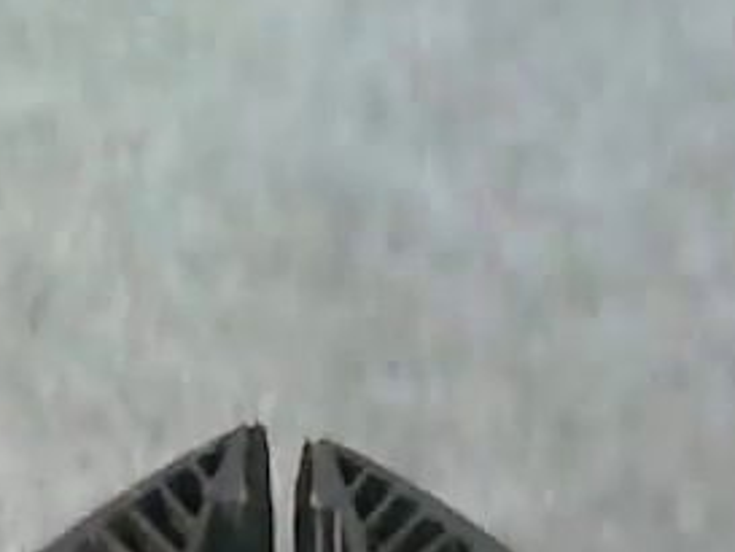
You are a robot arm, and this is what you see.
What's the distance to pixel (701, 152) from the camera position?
approximately 33cm
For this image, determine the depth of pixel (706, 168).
approximately 32cm
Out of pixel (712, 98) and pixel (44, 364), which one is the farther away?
pixel (712, 98)
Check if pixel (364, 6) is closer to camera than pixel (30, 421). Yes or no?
no
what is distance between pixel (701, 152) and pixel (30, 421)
approximately 18cm
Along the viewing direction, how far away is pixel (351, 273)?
approximately 30cm
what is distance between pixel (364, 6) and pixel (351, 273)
approximately 10cm
